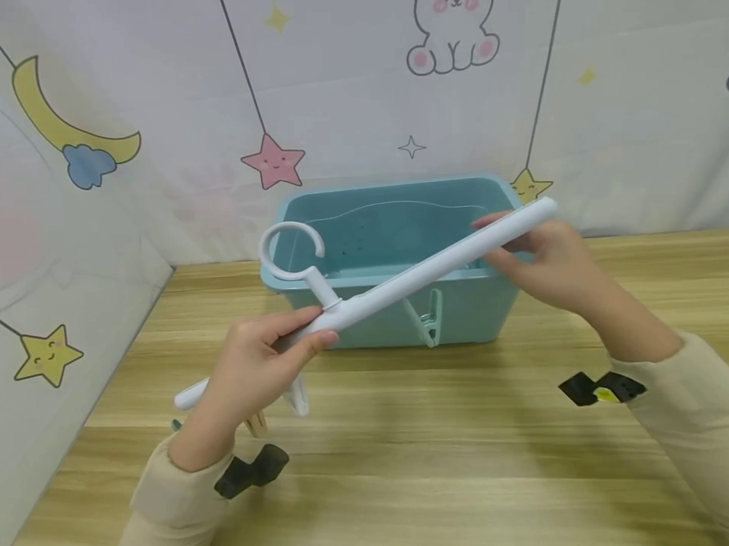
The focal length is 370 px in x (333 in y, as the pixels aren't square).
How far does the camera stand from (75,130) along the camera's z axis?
20.22 inches

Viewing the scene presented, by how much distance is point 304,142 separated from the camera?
567mm

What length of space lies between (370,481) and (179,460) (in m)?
0.220

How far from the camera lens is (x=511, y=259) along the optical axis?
0.328 meters

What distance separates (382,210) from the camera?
58.1cm

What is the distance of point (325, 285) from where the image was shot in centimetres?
31.1

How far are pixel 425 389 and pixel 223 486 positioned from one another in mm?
275

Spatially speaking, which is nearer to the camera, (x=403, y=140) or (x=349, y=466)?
(x=349, y=466)

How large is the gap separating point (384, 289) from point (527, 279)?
12.3cm

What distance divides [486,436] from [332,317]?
26.2 cm

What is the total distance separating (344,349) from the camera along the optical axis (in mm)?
537

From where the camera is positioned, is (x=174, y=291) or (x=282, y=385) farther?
(x=174, y=291)

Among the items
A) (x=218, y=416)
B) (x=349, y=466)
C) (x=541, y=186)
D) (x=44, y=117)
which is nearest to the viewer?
(x=218, y=416)

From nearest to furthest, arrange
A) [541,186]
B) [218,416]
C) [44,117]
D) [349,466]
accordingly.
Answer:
1. [218,416]
2. [349,466]
3. [44,117]
4. [541,186]

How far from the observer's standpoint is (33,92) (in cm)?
47.2

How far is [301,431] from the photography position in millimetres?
448

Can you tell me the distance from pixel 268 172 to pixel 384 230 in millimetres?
219

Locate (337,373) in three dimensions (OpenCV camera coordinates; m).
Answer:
(-0.037, 0.153, 0.509)

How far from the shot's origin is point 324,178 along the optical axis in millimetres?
603

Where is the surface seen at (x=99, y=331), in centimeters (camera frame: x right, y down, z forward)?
(-39.5, 9.6, 52.6)

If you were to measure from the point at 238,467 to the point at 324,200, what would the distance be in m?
0.389

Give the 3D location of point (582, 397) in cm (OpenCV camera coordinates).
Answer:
(19.5, 12.4, 34.9)
